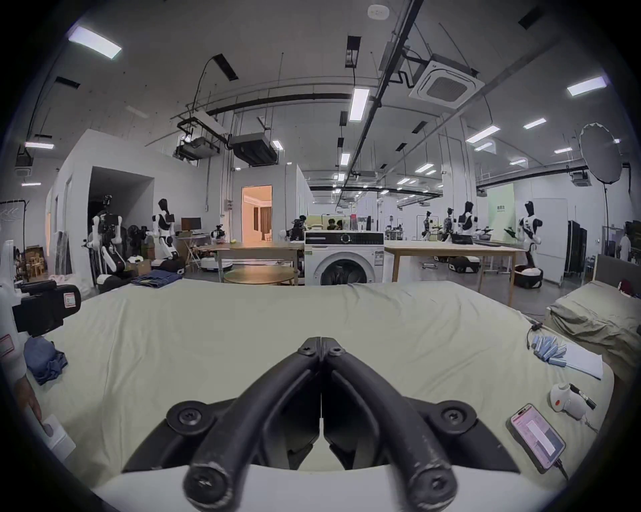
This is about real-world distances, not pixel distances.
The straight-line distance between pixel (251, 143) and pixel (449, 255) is 17.8 ft.
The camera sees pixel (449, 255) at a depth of 4.3 ft.
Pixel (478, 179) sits 18.6 ft from the camera.
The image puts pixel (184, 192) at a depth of 14.9 ft.
